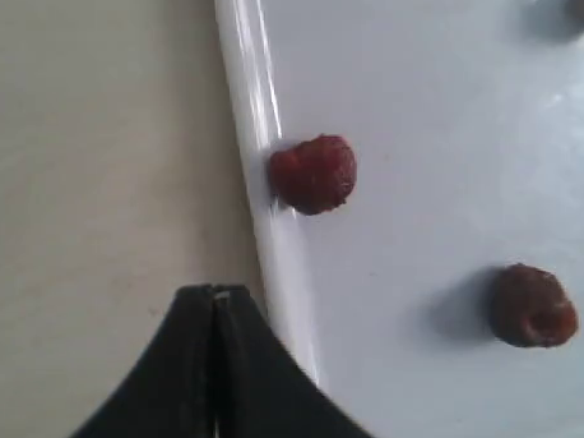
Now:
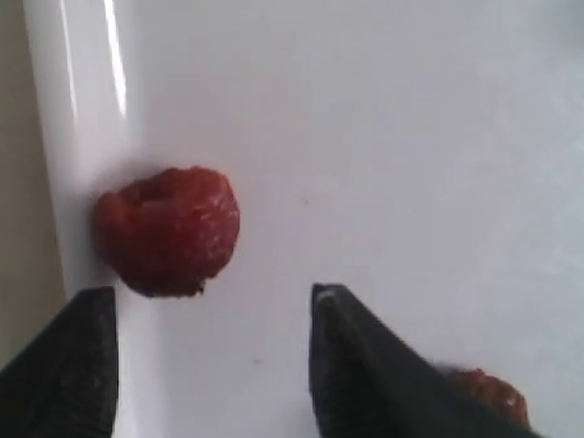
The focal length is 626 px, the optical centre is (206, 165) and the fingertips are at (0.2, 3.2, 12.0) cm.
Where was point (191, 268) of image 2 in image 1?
[331, 195]
